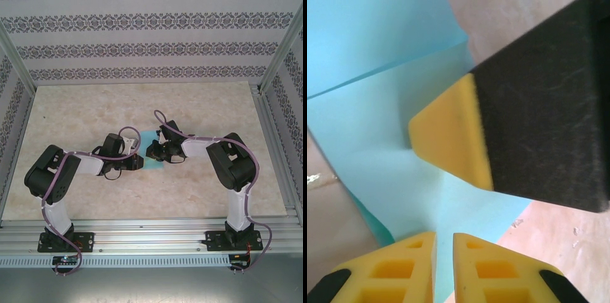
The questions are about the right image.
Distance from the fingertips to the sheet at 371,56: 0.080 meters.
